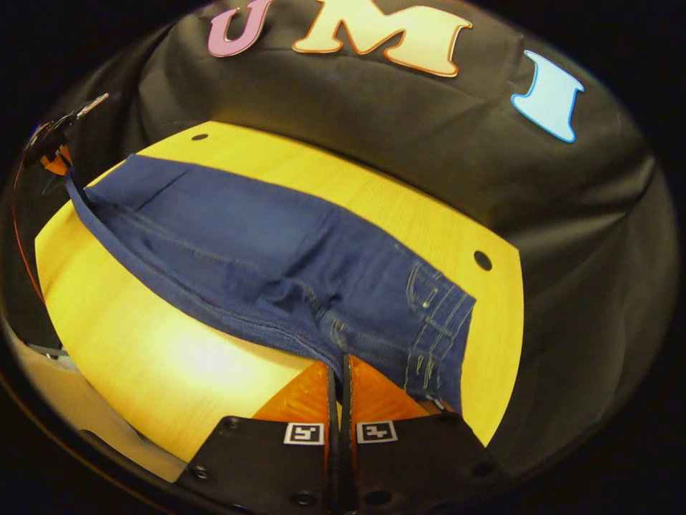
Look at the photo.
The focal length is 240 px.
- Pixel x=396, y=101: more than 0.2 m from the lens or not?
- yes
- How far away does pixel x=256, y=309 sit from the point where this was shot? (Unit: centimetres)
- Approximately 24.5 cm.
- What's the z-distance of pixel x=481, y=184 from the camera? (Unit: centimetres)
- 41.6 cm from the camera.
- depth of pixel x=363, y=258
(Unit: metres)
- Its depth is about 0.326 m.
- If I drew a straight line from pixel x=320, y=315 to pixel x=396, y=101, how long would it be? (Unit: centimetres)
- That's roughly 46.1 cm.
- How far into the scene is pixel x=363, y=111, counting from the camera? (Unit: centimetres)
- That's 39.2 cm.
